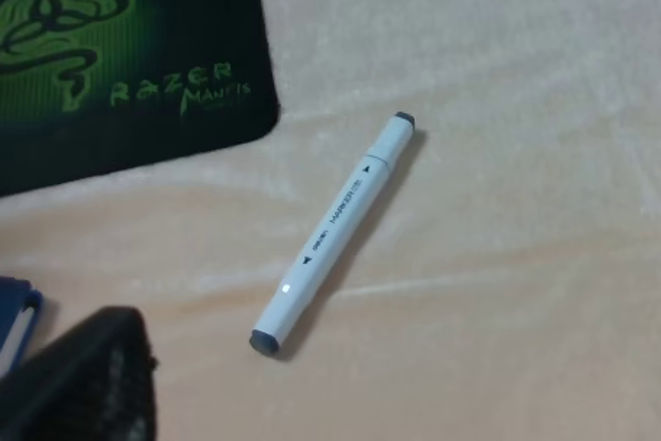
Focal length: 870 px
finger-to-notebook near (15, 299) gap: 14.2 inches
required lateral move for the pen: left
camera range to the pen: 16.3 inches
